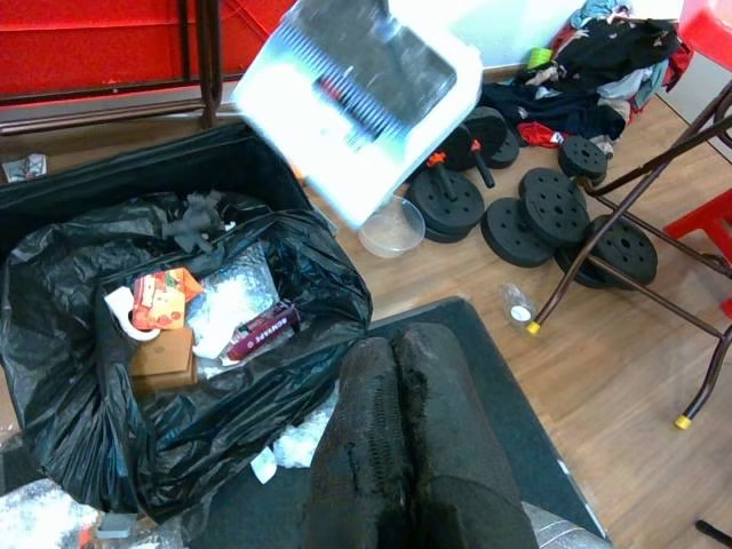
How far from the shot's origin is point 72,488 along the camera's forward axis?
0.533 meters

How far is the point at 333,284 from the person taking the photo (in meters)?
0.779

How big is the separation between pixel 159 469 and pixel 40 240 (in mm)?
356

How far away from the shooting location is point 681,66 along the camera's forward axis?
1595 millimetres

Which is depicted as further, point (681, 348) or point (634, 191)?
point (681, 348)

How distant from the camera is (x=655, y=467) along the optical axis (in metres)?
1.018

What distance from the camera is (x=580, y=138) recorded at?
153.8 cm

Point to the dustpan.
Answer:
[360, 93]

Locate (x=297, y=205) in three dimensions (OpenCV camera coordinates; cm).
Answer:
(-13.7, -11.4, 78.5)

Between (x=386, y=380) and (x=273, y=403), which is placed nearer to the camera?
(x=386, y=380)

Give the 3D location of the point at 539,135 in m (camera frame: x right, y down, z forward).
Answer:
(0.529, -0.451, 1.521)

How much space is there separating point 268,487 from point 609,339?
2.943ft

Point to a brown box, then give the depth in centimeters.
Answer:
(161, 358), 69.6 centimeters

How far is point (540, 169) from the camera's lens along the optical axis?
4.627ft

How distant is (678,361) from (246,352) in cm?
110.0

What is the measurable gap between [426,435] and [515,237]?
1220 millimetres

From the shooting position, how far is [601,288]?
1.265 m

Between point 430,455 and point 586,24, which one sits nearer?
point 430,455

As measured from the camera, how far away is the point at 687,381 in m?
1.171
